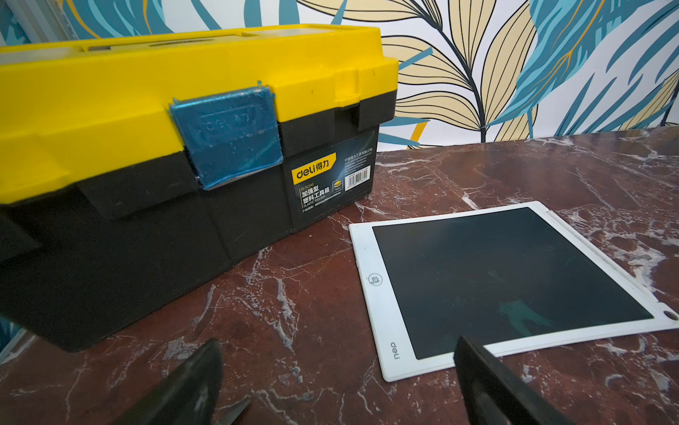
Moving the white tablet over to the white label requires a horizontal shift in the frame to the left.
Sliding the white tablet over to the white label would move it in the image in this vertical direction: up.
